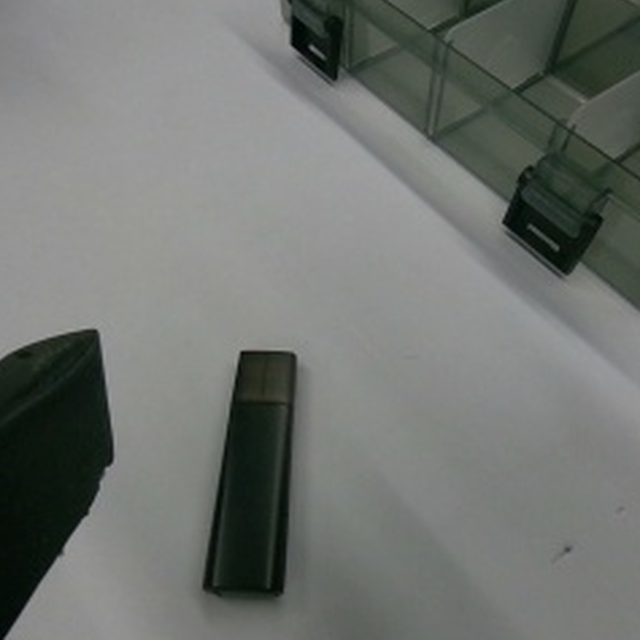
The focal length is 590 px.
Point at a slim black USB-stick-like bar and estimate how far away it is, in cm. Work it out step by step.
Pixel: (252, 468)
Edge pixels: (243, 591), (257, 351)
Span in pixels = sqrt((257 - 243)**2 + (591 - 351)**2) = 240 px
True span ~ 6.0 cm
Distance from the camera = focal length * true span / span in pixels = 590 * 6.0 / 240 = 14.8 cm
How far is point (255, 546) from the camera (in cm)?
13.3
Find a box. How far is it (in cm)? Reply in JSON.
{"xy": [635, 125], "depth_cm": 19.3}
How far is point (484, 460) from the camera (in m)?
0.154
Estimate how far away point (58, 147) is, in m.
0.214
